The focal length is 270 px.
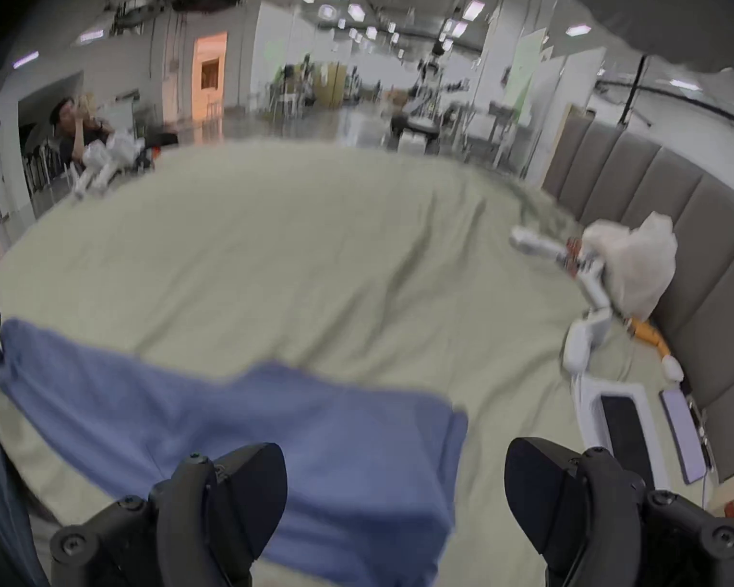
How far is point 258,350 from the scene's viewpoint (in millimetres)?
257

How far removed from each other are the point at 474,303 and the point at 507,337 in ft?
0.210

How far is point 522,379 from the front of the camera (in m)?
0.254

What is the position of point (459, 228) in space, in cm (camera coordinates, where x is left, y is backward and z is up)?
(-17.1, -48.7, 12.6)

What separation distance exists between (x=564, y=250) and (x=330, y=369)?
0.545 meters

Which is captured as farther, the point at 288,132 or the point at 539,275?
the point at 288,132

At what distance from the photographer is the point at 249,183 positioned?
57.8 cm

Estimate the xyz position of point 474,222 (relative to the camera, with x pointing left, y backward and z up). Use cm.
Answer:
(-21.6, -51.8, 14.9)

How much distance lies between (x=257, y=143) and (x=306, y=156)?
0.306 metres

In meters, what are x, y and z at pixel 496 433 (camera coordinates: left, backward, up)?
(-0.117, -0.209, -0.128)

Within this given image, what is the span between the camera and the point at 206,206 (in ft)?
1.581

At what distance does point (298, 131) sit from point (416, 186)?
3957mm

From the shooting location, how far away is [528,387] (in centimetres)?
24.7

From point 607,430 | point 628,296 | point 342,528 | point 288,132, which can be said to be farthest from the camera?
point 288,132

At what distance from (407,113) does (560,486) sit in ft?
14.073

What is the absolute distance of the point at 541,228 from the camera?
55.3 cm

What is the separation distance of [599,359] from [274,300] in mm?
442

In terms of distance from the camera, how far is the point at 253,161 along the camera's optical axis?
0.710 m

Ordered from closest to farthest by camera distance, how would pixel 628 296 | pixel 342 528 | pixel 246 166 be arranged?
1. pixel 342 528
2. pixel 628 296
3. pixel 246 166

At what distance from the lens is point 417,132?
3.309m

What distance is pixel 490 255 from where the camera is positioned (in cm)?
43.3

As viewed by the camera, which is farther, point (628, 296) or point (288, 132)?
point (288, 132)
